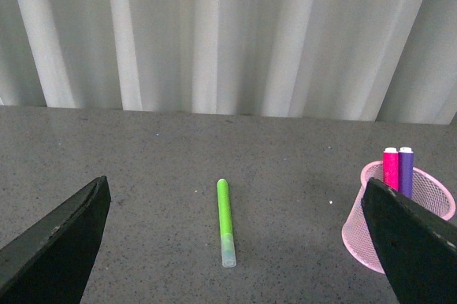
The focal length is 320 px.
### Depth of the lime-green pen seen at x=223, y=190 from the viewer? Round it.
45 cm.

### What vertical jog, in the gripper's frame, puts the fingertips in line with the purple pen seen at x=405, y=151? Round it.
Down 13 cm.

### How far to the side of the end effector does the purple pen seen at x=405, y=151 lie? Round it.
Right 21 cm.

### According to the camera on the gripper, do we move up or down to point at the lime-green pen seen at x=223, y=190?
Down.

